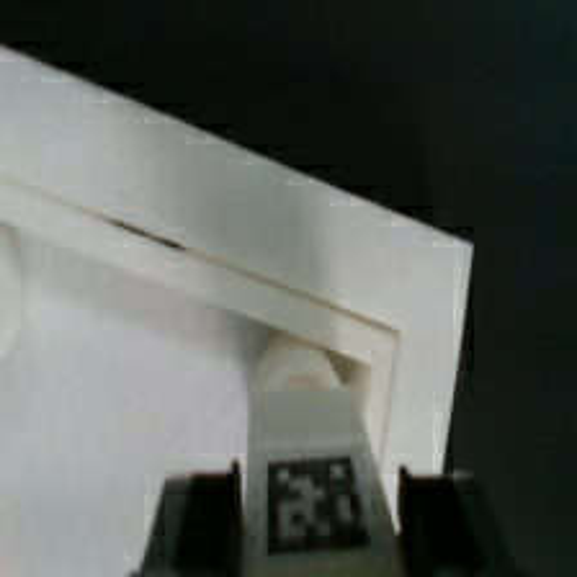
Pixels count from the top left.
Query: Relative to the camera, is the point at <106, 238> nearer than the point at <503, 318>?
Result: Yes
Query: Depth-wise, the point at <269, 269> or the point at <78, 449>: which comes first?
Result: The point at <269, 269>
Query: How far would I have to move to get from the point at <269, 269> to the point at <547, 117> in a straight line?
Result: 11.6 centimeters
